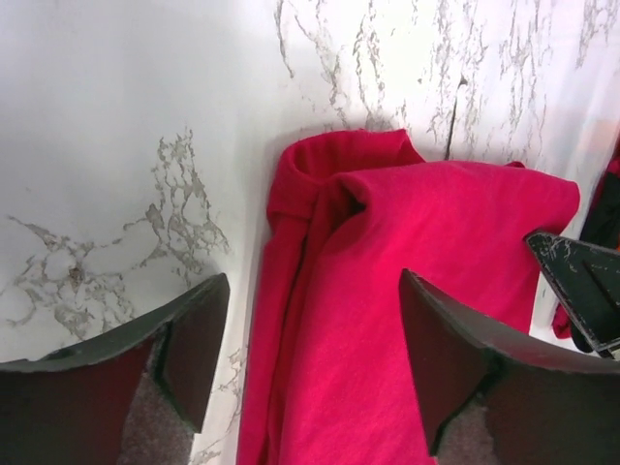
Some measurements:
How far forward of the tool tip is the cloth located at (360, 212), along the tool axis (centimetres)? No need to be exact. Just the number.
2
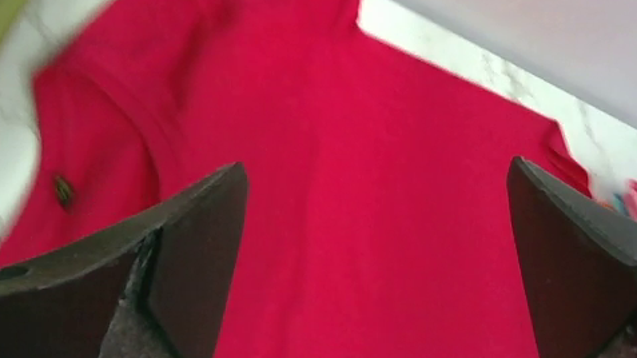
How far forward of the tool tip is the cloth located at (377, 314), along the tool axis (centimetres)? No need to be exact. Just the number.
7
